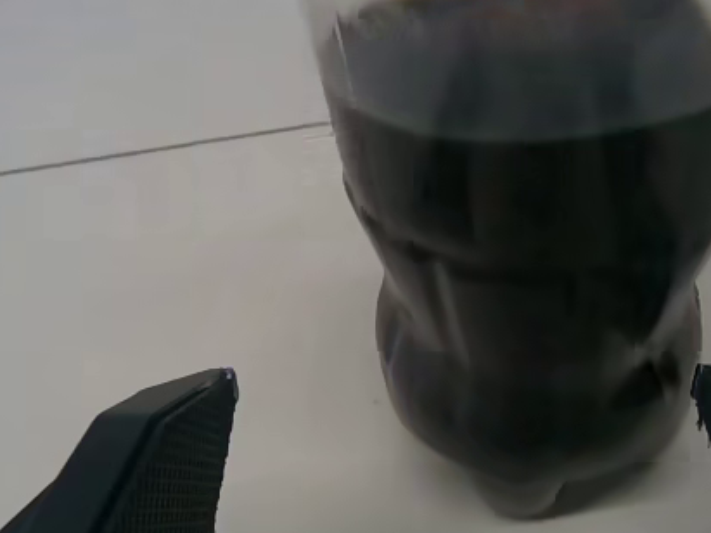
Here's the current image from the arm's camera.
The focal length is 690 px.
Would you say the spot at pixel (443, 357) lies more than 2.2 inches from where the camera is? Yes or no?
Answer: Yes.
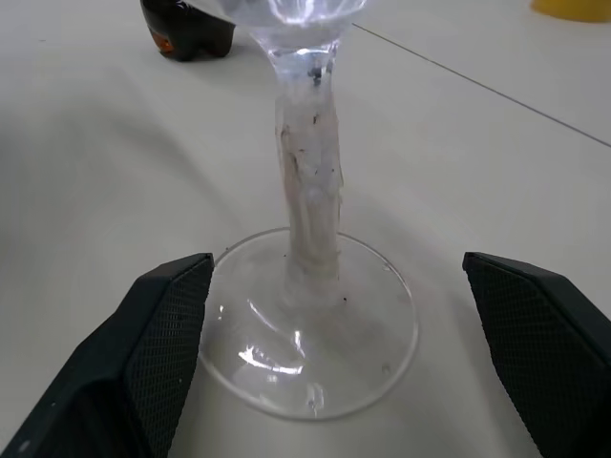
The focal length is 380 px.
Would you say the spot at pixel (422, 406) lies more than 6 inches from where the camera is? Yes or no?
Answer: No.
